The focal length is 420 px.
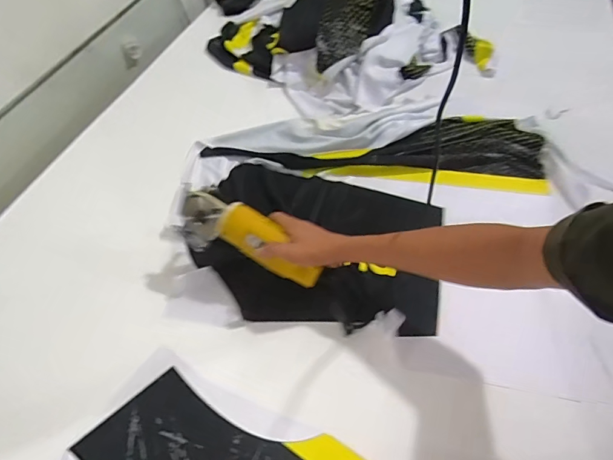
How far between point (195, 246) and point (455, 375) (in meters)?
0.442

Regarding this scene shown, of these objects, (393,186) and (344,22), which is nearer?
(393,186)

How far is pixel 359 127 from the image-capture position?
0.898m

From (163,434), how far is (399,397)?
32.4 centimetres

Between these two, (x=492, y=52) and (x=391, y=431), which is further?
(x=492, y=52)

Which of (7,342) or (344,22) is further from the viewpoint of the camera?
(344,22)

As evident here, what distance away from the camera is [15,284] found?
77.0cm

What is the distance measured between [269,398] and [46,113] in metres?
1.068

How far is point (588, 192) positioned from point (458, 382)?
482 mm

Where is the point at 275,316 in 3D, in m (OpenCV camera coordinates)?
(-0.047, 0.133, 0.650)

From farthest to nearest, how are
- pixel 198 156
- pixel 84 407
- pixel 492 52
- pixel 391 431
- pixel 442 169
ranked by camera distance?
pixel 492 52
pixel 198 156
pixel 442 169
pixel 84 407
pixel 391 431

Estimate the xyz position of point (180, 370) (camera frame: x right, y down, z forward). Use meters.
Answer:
(-0.183, 0.207, 0.632)

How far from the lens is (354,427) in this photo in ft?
1.812

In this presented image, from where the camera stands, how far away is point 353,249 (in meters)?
0.582

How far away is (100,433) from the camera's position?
591mm

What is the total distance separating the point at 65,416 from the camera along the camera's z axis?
2.023 feet

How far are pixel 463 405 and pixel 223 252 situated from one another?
433 mm

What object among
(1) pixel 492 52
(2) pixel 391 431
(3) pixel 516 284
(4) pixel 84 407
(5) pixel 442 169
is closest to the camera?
(3) pixel 516 284

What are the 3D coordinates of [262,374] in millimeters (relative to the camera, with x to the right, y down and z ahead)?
(-62, 211, 615)

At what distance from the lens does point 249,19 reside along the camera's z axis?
4.049 feet

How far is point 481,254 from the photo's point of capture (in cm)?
48.2

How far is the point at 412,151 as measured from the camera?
84.5 centimetres

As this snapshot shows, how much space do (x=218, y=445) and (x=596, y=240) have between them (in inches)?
20.00
